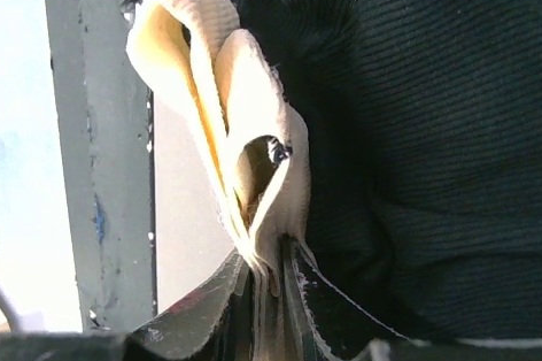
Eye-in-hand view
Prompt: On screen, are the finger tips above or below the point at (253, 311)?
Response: The finger tips appear above the point at (253, 311) in the frame.

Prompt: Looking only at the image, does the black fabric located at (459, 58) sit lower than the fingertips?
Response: No.

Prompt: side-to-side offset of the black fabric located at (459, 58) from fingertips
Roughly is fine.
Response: Probably 4 cm to the right.

